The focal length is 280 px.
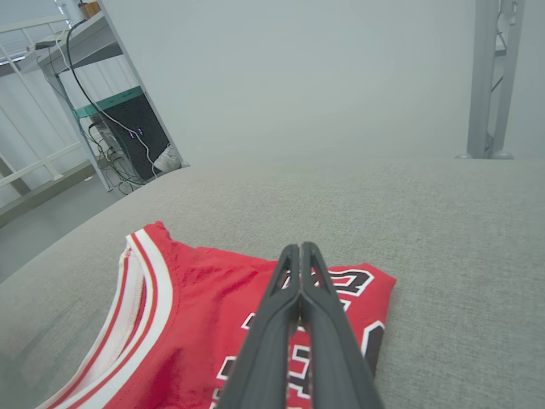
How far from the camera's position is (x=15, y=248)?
161.4 centimetres

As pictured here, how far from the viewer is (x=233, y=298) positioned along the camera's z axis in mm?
206

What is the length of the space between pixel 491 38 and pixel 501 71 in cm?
6.1

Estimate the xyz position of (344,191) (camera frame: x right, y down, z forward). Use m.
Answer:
(0.089, -0.017, 0.343)

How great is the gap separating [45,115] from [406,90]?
2.450 m

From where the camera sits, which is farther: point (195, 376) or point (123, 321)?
point (123, 321)

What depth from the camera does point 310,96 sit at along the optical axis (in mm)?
730

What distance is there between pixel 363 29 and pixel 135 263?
61.5cm

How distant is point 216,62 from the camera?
0.835 metres

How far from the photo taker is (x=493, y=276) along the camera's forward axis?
0.586 ft

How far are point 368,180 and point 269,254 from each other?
16.9cm

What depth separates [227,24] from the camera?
0.751 m

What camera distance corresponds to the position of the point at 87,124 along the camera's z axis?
1.692m

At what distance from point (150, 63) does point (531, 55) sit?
39.93 inches

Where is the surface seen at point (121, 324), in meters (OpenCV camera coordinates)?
(-0.120, 0.096, 0.224)

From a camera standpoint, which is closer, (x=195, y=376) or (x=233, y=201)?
(x=195, y=376)

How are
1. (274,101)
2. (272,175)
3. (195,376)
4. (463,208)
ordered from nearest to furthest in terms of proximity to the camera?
(195,376), (463,208), (272,175), (274,101)

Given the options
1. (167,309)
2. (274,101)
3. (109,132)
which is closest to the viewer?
(167,309)

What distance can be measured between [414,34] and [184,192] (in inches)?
20.93

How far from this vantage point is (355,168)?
403 mm

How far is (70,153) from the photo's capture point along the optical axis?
225.7 centimetres

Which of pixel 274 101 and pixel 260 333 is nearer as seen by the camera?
pixel 260 333

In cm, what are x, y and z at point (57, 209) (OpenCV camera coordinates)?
(-140.1, 3.9, 191.3)
